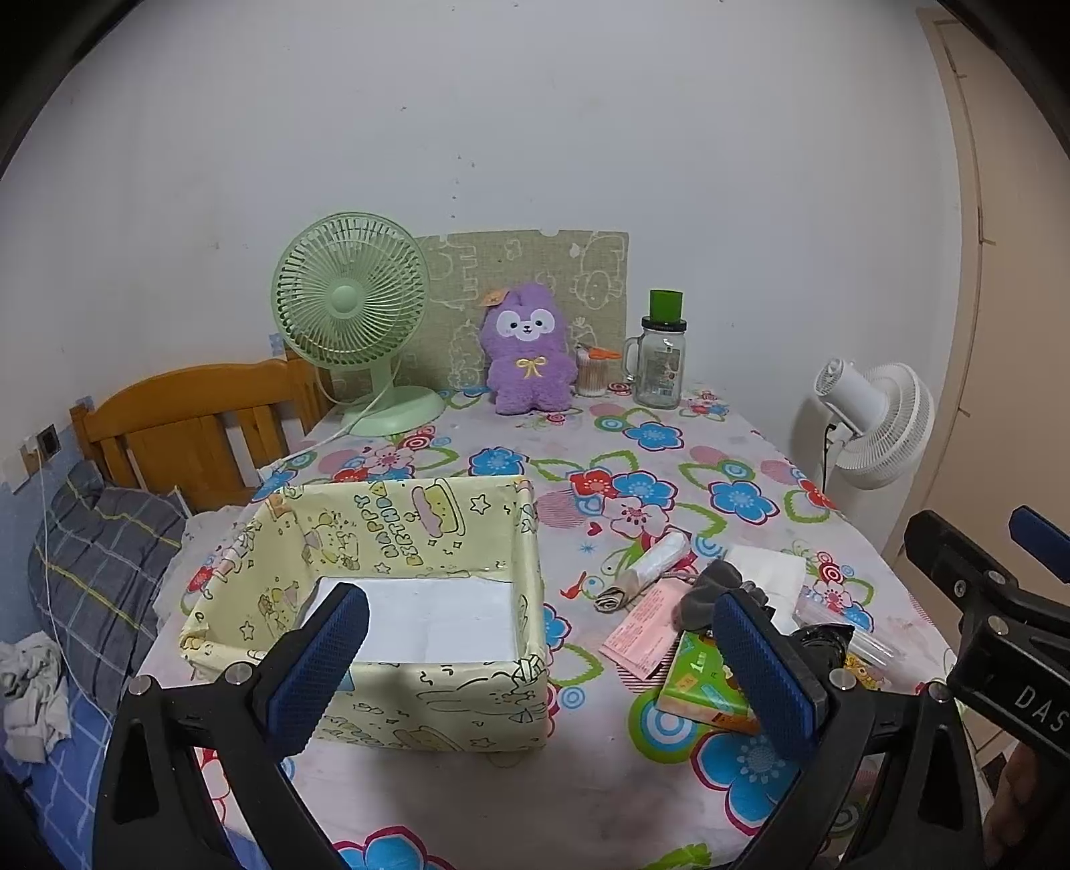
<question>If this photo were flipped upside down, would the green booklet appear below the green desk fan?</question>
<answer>no</answer>
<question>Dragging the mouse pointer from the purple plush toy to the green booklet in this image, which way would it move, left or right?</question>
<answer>right</answer>
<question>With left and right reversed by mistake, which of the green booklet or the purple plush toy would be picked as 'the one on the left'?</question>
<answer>the green booklet</answer>
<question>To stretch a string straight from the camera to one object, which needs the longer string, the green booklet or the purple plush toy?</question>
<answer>the purple plush toy</answer>
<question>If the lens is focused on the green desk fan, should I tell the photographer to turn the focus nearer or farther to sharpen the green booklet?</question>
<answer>nearer</answer>
